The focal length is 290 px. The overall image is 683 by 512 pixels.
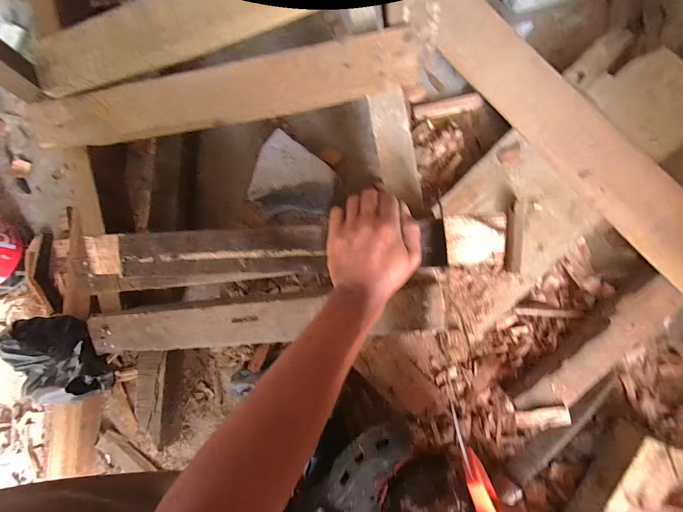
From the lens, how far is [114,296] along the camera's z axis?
0.459 m

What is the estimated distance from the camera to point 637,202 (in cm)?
40.9

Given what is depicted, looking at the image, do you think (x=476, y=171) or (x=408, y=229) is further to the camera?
(x=476, y=171)

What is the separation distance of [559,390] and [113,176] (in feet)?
2.550

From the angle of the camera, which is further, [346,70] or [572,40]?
[572,40]

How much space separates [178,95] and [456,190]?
41.6 centimetres

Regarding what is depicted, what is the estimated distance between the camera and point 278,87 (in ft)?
1.175

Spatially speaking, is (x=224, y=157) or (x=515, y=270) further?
(x=224, y=157)

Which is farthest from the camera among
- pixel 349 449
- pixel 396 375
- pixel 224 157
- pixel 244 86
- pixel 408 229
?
pixel 224 157

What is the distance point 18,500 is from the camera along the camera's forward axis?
0.195 metres

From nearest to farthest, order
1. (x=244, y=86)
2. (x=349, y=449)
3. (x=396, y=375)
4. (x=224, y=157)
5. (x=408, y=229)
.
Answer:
(x=408, y=229), (x=244, y=86), (x=349, y=449), (x=396, y=375), (x=224, y=157)

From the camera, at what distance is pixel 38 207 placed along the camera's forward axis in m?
0.613

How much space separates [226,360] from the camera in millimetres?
528

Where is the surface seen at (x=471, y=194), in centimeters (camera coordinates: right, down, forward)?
(20.3, -9.6, 45.4)

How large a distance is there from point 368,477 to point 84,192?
0.600 metres

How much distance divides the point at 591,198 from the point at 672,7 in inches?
13.35

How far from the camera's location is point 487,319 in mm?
443

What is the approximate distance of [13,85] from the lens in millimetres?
391

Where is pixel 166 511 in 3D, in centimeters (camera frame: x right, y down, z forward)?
(-10.1, 14.8, 16.8)

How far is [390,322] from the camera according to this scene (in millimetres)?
397

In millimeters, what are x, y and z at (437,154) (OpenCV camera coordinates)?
(161, -171, 488)

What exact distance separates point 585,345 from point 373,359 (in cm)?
31.1

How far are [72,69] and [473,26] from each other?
22.58 inches
